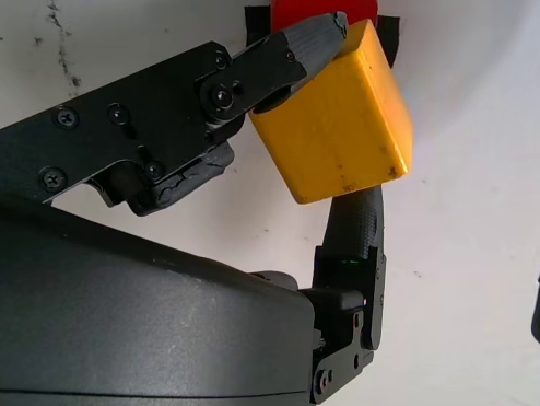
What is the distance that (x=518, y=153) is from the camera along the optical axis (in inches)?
10.97

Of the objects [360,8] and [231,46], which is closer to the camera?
[360,8]

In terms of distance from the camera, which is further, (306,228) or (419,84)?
(306,228)

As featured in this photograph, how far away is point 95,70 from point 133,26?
0.037 meters

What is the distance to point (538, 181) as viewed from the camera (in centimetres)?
29.0

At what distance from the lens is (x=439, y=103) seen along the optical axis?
0.852 feet

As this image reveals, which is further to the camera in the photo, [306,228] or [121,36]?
[306,228]

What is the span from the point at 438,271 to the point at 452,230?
0.141ft

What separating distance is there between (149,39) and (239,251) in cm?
16.7

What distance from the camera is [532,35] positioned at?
0.234 m

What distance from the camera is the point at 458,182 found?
29.3cm

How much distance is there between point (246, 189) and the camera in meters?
0.301

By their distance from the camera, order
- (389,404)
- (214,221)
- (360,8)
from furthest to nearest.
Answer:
(389,404)
(214,221)
(360,8)

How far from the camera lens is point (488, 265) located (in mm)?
337

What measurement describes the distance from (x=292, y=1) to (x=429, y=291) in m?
0.267

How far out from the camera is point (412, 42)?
23.8 cm

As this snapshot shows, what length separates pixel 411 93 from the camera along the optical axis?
0.842ft

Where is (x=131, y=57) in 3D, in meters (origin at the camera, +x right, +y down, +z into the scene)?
(-0.080, -0.084, 0.247)

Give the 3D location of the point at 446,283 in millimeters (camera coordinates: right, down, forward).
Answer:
(145, 66, 351)

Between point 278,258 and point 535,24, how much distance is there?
0.747 ft

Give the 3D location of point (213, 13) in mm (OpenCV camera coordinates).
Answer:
(-31, -103, 232)

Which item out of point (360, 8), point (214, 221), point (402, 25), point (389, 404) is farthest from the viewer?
point (389, 404)

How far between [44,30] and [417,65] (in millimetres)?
213
